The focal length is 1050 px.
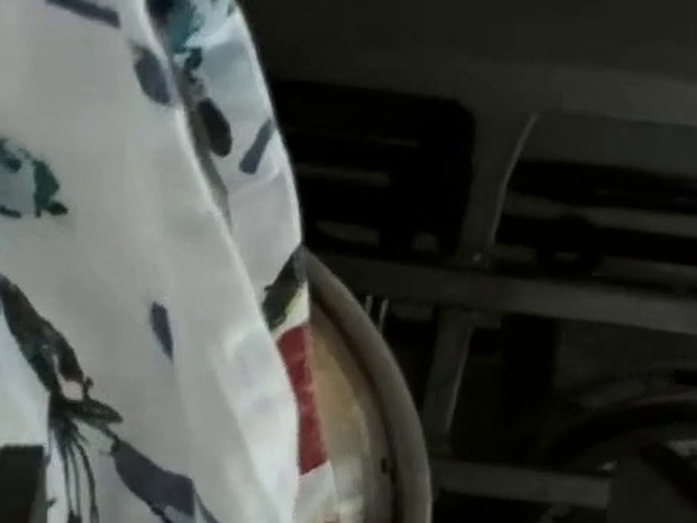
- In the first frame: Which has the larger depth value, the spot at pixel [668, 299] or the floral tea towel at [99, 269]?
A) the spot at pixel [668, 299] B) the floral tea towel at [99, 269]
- A)
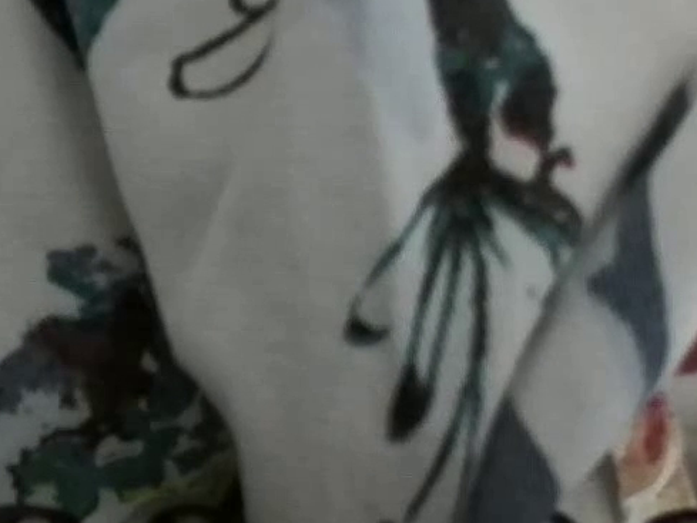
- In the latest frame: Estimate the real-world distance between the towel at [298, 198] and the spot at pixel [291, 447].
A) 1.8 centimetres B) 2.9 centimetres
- B)
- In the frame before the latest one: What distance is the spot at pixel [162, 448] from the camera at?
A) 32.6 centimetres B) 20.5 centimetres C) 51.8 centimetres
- B)
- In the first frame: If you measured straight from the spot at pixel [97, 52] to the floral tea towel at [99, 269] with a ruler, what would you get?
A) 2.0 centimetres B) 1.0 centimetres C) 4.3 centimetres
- C)
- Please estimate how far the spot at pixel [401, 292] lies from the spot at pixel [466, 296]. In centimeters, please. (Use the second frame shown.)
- 0.7 centimetres
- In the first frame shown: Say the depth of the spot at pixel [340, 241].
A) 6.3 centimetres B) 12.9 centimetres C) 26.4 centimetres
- C)
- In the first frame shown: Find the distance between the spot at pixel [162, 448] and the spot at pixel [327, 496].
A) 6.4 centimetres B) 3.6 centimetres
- A)
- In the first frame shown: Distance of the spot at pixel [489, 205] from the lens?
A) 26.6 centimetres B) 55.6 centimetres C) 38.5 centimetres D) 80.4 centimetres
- A)
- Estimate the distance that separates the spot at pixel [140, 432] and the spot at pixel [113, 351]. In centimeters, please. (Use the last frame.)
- 1.2 centimetres
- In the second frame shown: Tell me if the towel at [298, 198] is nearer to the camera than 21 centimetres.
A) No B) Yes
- B)
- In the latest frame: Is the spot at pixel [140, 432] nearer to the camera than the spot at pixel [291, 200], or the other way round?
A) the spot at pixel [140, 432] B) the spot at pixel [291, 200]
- B)
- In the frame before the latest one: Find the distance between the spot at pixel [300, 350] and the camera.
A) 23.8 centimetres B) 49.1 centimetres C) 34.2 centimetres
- A)
